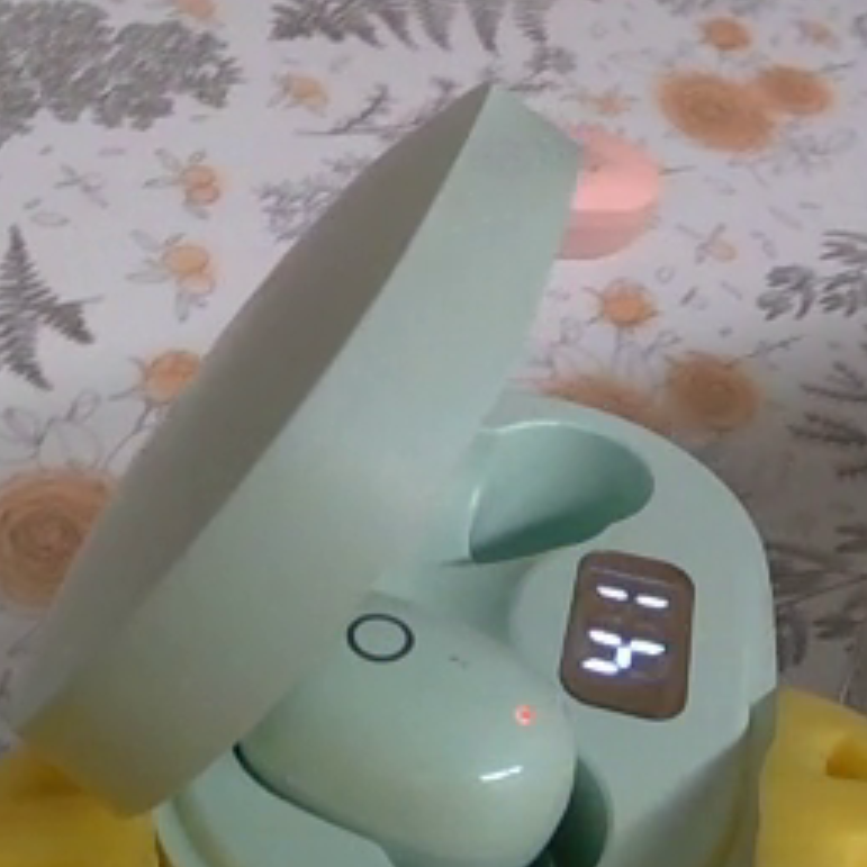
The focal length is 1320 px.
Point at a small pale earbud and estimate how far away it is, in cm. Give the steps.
Location: (426, 740)
Endpoints: (366, 836), (494, 641)
Span in pixels = √((494 − 366)² + (836 − 641)²) = 233 px
Actual span ≈ 1.4 cm
Depth = focal length × actual span / span in pixels = 1320 × 1.4 / 233 = 7.9 cm
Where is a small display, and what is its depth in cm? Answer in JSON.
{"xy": [629, 629], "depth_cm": 8.9}
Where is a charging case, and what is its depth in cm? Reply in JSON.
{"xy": [352, 453], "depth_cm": 6.1}
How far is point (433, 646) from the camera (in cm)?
8.0
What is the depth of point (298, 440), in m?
0.061
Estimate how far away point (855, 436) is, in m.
0.385
